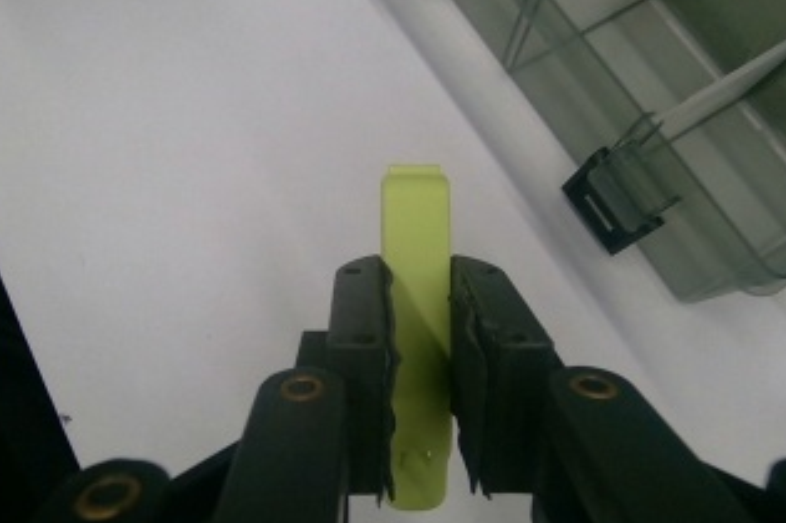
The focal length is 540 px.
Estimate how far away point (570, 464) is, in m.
0.061
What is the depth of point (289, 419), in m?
0.062
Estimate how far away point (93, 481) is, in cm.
5.8
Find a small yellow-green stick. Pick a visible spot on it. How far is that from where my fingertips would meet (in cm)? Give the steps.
Where the fingertips would meet: at (412, 297), depth ≈ 11.2 cm
Small yellow-green stick: at (416, 197), depth ≈ 8.7 cm
Ahead = object depth − fingertip depth = 8.7 − 11.2 = -2.5 cm
Right of the fingertips ≈ -0.1 cm
Down from the fingertips ≈ -1.7 cm
Straight-line distance = √(ahead² + right² + down²) = √((-2.5)² + (-0.1)² + (-1.7)²) = 3.0 cm
